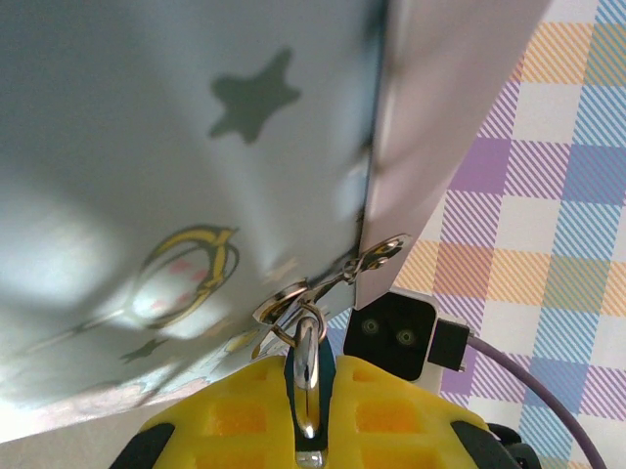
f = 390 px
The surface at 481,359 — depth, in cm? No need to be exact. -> 66
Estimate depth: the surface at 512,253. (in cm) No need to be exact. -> 63
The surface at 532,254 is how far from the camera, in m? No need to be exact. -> 0.62
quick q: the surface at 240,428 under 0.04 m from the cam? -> No
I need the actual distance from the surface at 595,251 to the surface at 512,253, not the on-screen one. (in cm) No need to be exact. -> 13
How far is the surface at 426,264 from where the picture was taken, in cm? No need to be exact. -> 65
